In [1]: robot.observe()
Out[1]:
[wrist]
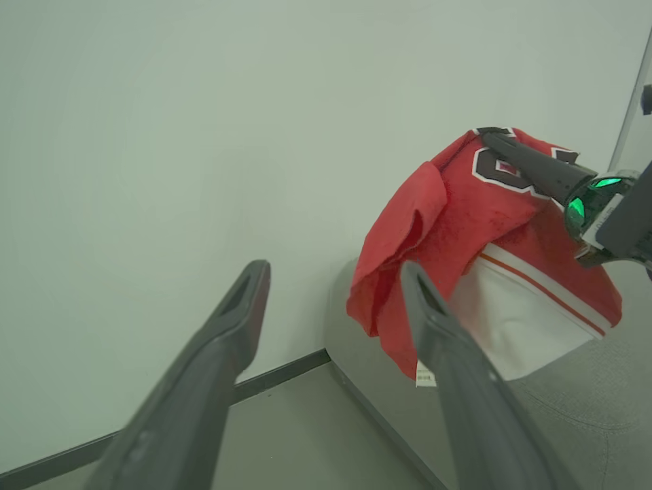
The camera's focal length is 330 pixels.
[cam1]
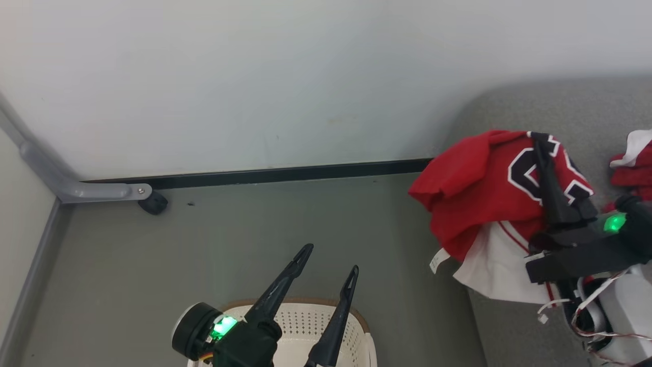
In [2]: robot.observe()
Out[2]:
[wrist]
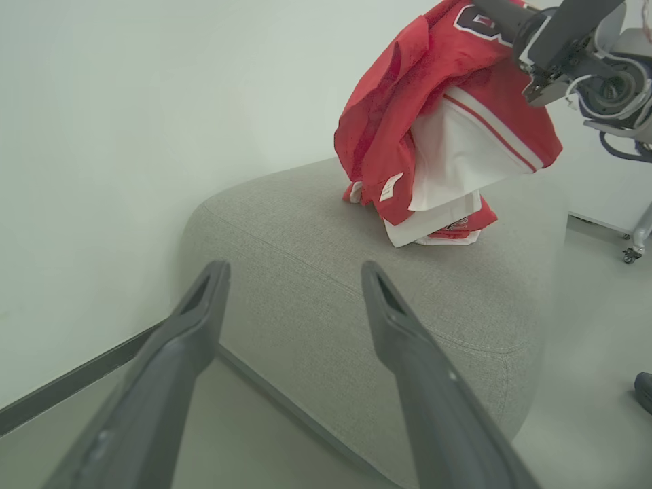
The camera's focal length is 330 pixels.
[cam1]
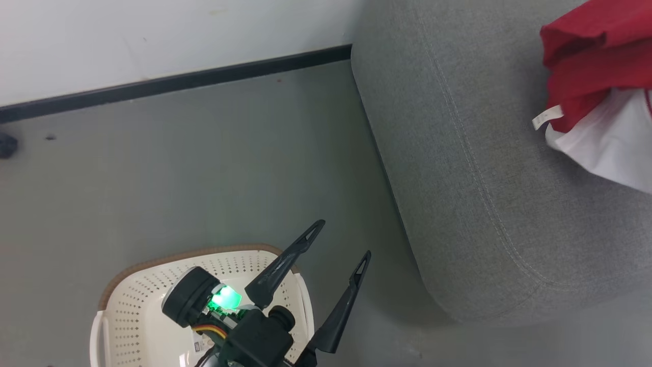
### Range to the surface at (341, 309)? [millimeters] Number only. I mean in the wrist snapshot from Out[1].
694

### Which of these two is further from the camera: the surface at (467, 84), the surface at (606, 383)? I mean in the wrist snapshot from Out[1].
surface at (467, 84)

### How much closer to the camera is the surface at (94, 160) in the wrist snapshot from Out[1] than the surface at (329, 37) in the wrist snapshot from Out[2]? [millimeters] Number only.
274

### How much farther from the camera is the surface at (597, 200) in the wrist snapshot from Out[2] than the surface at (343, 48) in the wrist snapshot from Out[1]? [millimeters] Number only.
839

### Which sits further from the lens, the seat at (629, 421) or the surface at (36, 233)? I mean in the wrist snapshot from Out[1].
surface at (36, 233)

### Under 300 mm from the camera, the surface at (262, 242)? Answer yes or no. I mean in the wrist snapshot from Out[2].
No

